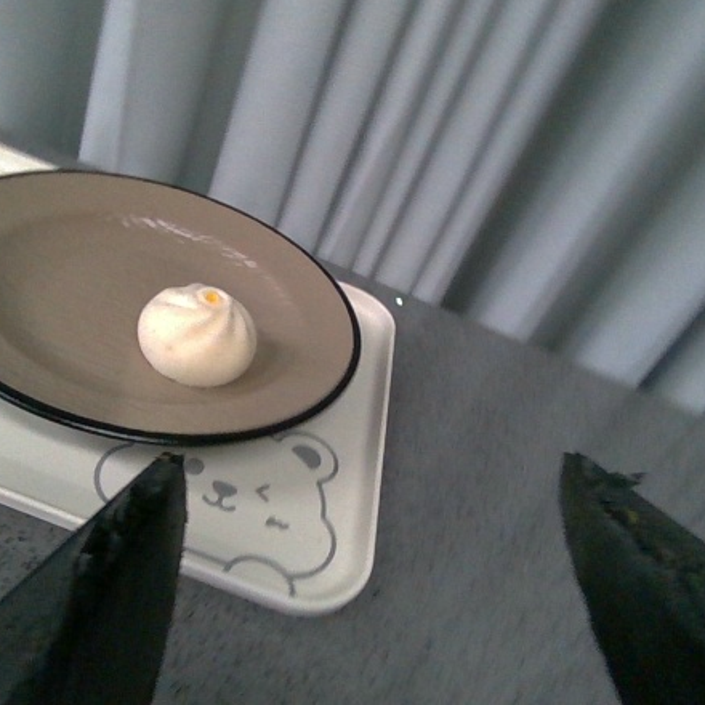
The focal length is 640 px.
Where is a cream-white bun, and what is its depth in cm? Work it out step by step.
Pixel: (197, 332)
Endpoints: (138, 335), (255, 335)
Apparent size = 255 - 138 = 117 px
True size ~ 6.1 cm
Distance = focal length * true size / apparent size = 640 * 6.1 / 117 = 33.4 cm
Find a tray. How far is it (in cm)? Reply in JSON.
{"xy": [282, 505], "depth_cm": 30.7}
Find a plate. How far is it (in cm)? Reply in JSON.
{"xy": [29, 271], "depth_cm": 34.6}
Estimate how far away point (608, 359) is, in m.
0.549
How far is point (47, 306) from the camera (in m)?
0.341
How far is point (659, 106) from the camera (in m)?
0.434
